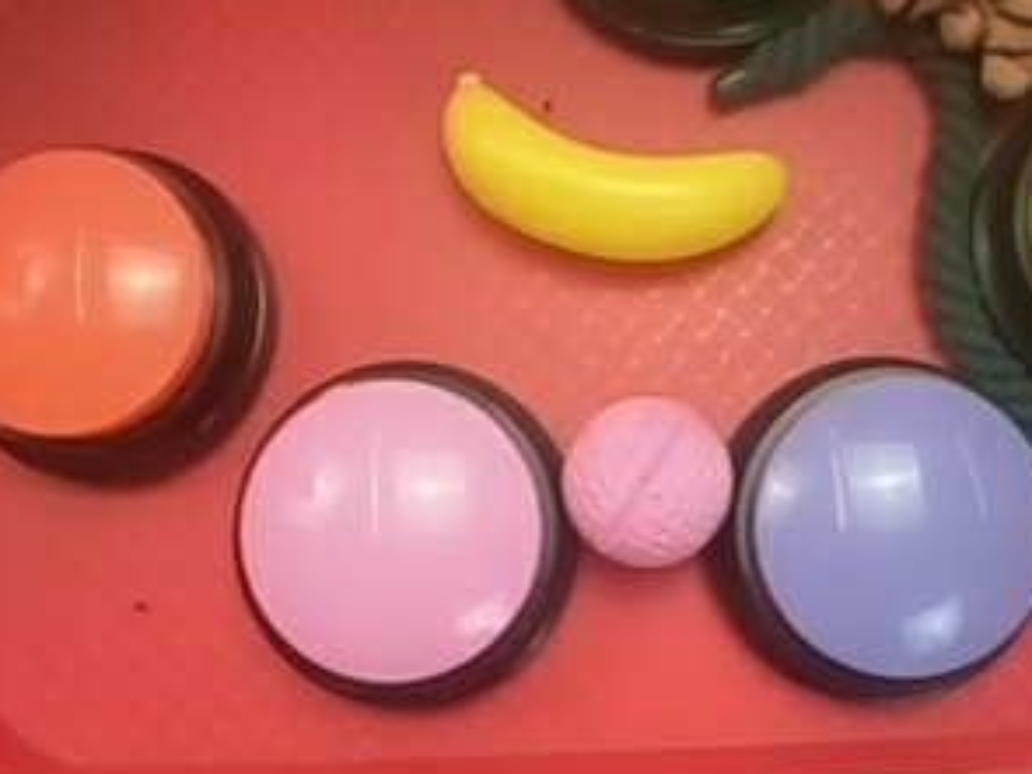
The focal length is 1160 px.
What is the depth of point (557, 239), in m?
0.294
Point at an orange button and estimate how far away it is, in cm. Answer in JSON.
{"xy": [75, 271], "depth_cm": 27.9}
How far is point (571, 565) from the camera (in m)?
0.295
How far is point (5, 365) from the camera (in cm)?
28.1
